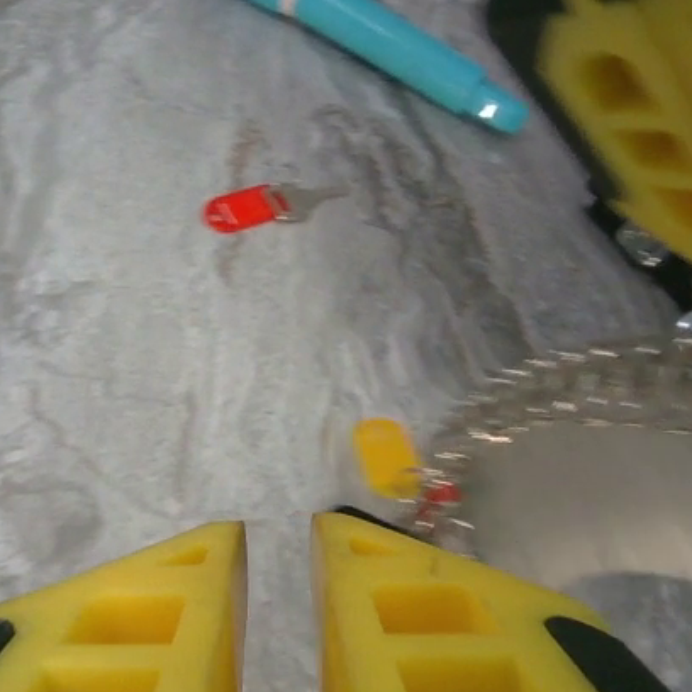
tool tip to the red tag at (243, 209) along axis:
0.254 m
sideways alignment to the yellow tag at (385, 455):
0.044 m right
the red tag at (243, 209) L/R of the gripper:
left
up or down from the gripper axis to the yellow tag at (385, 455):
down
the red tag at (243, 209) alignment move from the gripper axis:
0.015 m left; 0.030 m down
